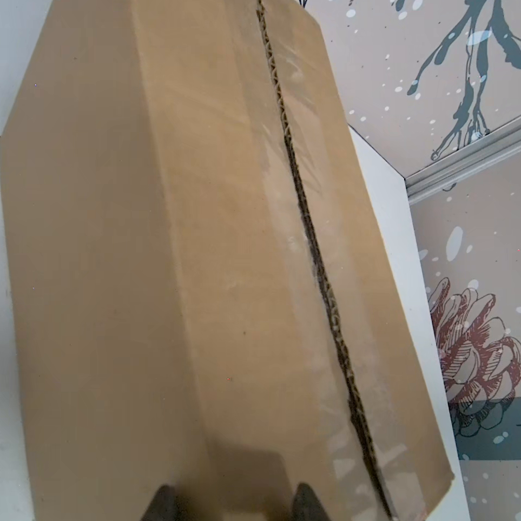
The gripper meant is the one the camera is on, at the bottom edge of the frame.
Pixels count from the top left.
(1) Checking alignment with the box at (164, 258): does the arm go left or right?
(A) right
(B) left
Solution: B
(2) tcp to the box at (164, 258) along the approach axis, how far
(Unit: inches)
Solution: 1 inch
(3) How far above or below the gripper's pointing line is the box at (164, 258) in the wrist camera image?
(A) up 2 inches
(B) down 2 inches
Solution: A
